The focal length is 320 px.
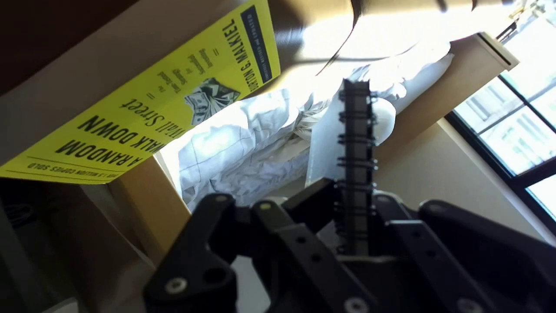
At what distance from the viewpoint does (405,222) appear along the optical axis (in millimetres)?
104

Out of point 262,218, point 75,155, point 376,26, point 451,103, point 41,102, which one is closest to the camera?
point 262,218

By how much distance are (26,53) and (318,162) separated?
185mm

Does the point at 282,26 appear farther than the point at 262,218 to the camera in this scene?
Yes

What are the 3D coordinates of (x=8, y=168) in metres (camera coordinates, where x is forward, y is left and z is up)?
(0.199, 0.169, -0.007)

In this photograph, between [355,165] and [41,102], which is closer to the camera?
[355,165]

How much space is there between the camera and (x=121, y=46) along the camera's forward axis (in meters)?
0.20

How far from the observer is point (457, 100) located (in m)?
1.35

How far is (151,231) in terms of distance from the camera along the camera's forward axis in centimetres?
40.4

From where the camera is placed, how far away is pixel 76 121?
0.20m

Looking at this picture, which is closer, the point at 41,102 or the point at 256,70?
the point at 41,102

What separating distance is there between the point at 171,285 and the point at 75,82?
17.0 cm

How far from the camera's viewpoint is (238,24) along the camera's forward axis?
0.699 feet

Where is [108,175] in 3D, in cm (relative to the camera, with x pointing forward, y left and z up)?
(29.5, 15.9, -1.7)

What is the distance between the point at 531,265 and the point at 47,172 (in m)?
0.28

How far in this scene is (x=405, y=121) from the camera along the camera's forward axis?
1500 mm

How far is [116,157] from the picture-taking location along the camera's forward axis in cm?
27.1

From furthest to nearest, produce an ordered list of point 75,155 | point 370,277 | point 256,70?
point 256,70 → point 75,155 → point 370,277

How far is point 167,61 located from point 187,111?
0.241 feet

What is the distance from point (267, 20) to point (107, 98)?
0.395 feet

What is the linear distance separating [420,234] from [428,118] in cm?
150.1

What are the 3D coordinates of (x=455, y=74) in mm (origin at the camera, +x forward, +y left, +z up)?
(1307, -717, 339)

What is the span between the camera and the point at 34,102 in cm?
19.6
